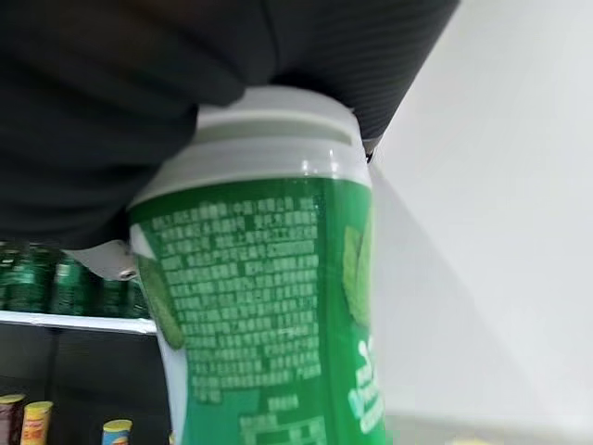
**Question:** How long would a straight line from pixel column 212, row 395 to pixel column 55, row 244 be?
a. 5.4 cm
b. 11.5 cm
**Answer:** a

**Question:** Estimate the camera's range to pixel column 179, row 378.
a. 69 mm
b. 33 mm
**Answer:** a

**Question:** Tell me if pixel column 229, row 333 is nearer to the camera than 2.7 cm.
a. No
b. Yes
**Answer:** a

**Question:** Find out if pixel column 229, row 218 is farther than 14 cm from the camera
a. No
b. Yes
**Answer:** a

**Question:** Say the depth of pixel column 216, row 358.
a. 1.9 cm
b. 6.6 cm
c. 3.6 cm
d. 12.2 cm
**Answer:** b

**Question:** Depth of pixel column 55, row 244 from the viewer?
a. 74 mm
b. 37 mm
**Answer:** a

